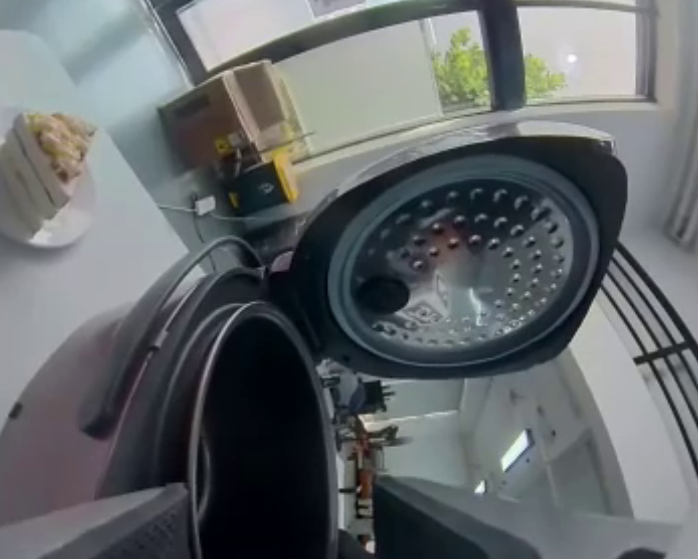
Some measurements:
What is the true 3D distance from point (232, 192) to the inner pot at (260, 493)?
2.442 meters

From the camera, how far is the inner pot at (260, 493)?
0.232 meters

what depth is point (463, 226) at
0.227 meters

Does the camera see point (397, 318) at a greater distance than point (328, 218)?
yes

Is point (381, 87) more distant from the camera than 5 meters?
no

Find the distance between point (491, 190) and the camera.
0.203 meters

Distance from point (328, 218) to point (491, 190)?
0.110 meters

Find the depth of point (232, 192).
2.328 meters

